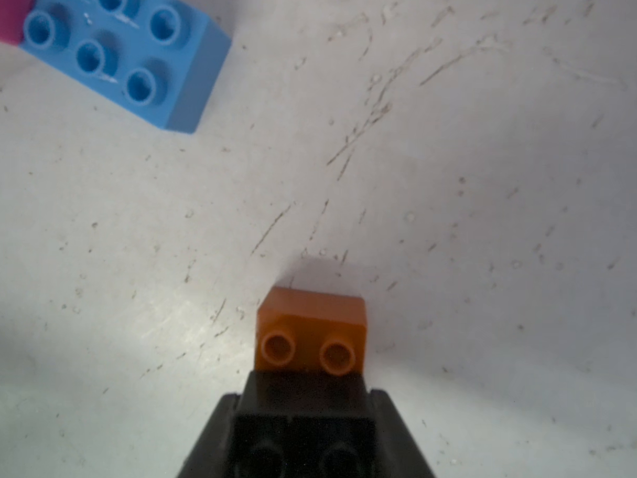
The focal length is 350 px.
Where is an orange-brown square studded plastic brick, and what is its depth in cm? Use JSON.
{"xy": [312, 326], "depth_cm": 9.7}
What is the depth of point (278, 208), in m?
0.117
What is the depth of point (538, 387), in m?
0.112
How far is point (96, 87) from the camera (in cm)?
10.0
